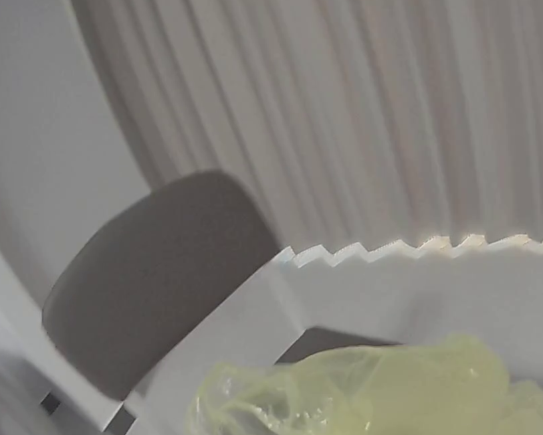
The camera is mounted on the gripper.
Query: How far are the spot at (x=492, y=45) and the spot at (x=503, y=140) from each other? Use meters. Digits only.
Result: 0.353
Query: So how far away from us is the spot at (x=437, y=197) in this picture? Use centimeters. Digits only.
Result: 135.3
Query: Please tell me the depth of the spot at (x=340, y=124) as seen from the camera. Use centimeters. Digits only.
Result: 145.7
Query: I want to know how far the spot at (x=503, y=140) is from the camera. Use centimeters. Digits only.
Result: 109.0
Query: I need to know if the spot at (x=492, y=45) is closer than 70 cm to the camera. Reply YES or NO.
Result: NO
